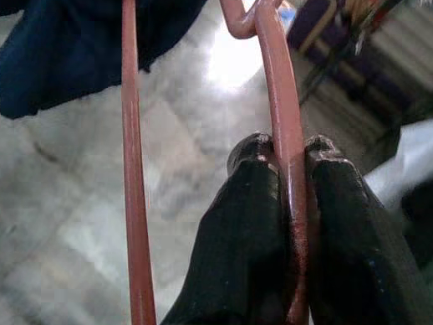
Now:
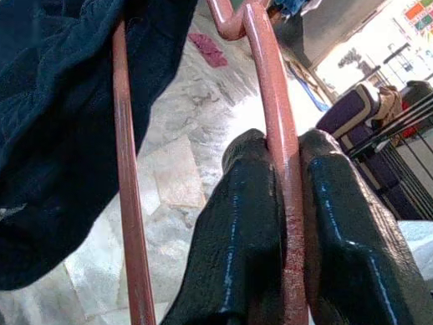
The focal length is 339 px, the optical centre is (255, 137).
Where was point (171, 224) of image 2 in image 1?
[180, 191]
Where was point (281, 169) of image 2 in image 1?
moved
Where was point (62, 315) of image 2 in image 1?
[112, 312]
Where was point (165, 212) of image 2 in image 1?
[169, 183]
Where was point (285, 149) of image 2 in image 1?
moved
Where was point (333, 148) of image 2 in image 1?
on the gripper
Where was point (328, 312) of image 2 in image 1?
on the gripper
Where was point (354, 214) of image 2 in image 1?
on the gripper
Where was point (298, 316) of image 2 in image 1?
on the gripper
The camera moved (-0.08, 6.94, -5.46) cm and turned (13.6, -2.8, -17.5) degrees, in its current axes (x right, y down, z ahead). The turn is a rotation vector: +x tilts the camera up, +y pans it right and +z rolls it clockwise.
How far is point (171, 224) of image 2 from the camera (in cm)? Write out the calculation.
In image 1: (180, 191)
Lens distortion: small
With the camera's turn undone = (180, 191) rotated by (-13.6, 2.8, 17.5) degrees = (167, 251)
Parallax in y = 251 - 224 = 27 px
Pixels from centre = 251 - 137 = 114 px
Depth = (focal length * move down - pixels from centre * move ahead) / parallax = (339 * 6.94 - 114 * (-5.46)) / 27 = (2352.66 - (-622.44)) / 27 = 2975.1 / 27 = 110.2 cm
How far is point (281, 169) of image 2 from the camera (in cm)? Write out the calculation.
In image 1: it moved, so can't triangulate
Depth by eye: about 7.8 cm
